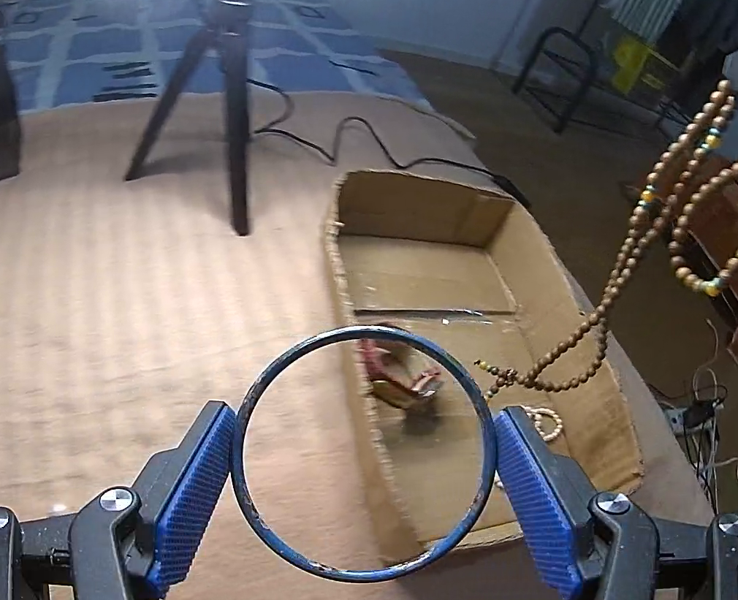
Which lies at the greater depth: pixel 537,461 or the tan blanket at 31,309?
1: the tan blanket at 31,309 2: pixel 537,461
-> 1
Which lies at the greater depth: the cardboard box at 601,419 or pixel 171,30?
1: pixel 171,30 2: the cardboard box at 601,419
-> 1
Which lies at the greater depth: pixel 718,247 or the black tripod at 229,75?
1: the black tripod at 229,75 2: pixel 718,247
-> 2
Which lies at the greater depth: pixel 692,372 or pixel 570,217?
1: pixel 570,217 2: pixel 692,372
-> 1
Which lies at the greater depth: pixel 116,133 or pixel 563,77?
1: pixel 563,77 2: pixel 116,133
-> 1
